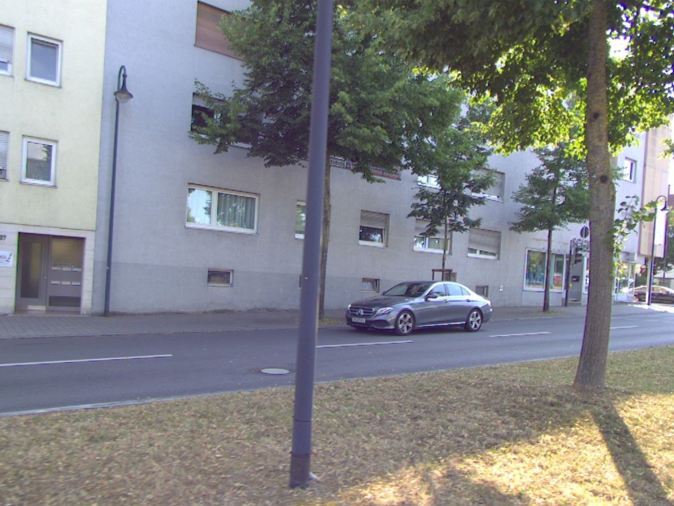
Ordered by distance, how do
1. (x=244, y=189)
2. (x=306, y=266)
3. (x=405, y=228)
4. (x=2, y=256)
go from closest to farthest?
(x=306, y=266) < (x=2, y=256) < (x=244, y=189) < (x=405, y=228)

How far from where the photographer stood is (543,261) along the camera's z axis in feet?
86.4

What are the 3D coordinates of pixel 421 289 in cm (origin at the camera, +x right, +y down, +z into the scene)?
(259, 109, 1715)

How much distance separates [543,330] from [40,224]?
14.4 m

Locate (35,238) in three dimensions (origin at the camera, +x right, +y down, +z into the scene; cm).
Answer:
(-900, -44, 1527)

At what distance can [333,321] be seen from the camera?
16.3 metres

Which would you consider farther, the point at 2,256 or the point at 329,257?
the point at 329,257

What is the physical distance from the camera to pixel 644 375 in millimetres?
8278

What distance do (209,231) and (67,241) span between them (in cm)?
433

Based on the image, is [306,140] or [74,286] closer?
[306,140]

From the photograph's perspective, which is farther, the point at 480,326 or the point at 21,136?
the point at 480,326

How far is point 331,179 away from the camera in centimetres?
2054

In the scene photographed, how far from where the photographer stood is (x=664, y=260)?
58.6 metres

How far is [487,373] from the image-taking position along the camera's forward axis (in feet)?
24.2

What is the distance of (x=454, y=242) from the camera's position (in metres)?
25.2

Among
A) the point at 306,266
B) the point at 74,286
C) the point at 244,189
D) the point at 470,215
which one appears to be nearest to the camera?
the point at 306,266

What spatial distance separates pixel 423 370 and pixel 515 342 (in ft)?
19.2

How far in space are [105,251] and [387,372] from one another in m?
10.8

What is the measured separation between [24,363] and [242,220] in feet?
36.8

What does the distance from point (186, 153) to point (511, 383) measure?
42.6 ft

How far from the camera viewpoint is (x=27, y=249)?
49.9 feet

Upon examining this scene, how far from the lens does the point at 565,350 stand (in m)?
11.6

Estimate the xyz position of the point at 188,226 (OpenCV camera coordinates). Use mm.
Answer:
(-4735, -819, 16744)
